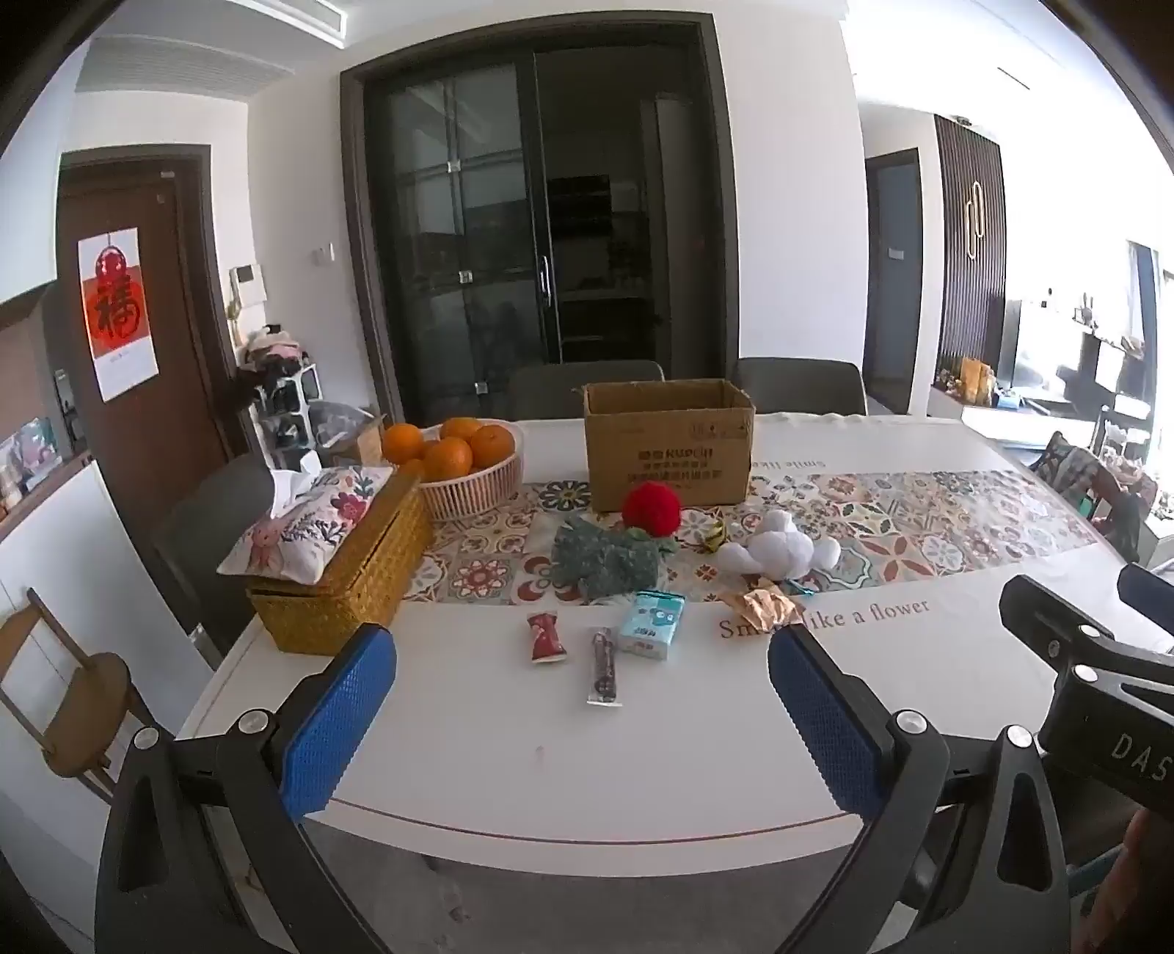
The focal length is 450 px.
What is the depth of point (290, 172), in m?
1.31
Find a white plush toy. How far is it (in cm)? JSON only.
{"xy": [777, 551], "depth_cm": 47.4}
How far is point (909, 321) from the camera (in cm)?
256.4
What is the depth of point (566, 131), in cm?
142.1
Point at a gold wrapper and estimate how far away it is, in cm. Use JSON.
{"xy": [763, 607], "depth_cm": 42.8}
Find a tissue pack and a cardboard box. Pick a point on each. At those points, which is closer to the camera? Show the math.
Tissue pack: at (652, 623), depth ≈ 42.5 cm
Cardboard box: at (668, 439), depth ≈ 59.0 cm
Comparison: 42.5 < 59.0
Answer: tissue pack
